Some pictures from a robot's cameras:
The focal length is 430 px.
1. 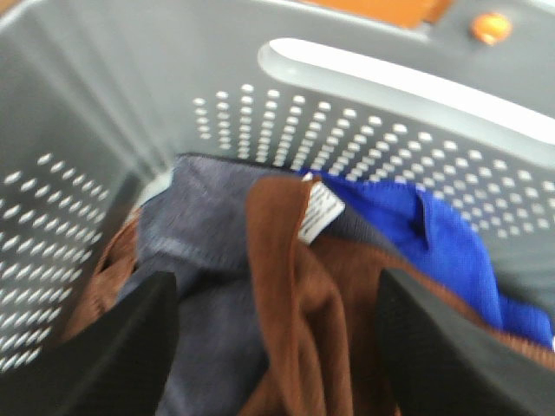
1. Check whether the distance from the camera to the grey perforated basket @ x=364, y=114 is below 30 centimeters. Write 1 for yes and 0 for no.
1
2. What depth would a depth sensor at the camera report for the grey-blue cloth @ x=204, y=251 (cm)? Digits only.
20.4
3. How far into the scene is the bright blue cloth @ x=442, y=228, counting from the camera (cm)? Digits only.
22.2
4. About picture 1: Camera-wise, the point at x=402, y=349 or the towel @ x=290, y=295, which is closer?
point at x=402, y=349
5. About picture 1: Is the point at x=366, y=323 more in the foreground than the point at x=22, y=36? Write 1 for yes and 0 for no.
0
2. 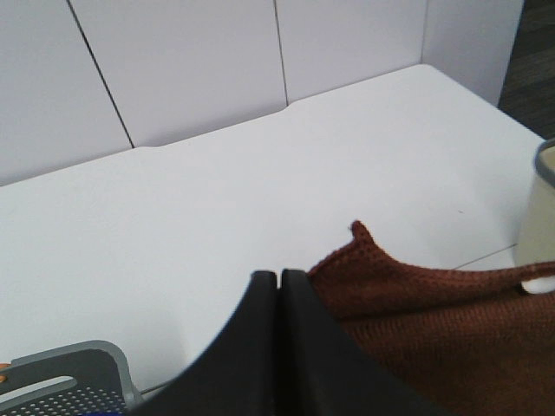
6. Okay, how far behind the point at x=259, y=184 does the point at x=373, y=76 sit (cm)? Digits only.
25.5
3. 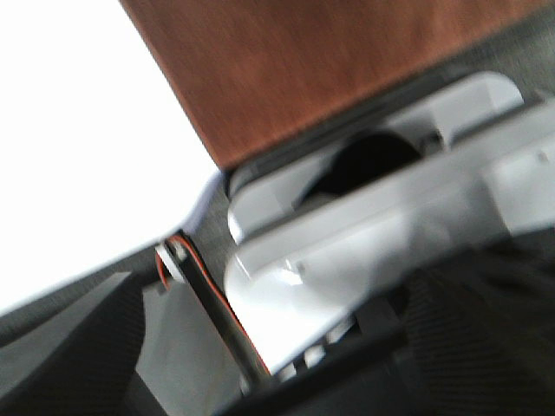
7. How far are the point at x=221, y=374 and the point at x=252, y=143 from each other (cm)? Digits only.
88.1
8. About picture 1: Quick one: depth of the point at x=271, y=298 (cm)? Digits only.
16.8
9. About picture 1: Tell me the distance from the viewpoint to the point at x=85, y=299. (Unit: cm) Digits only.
22.5
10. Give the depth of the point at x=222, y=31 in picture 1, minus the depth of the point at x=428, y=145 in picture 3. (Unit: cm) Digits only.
-52.0
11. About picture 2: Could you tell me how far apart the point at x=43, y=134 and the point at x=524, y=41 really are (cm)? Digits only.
259.5
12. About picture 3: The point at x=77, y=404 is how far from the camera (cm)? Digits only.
8.4
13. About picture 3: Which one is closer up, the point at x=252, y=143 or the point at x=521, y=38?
point at x=252, y=143
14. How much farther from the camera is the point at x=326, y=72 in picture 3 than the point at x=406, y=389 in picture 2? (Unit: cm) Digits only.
18.2
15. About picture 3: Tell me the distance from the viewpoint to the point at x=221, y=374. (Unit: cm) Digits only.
100.3
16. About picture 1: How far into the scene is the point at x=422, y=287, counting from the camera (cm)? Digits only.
10.5
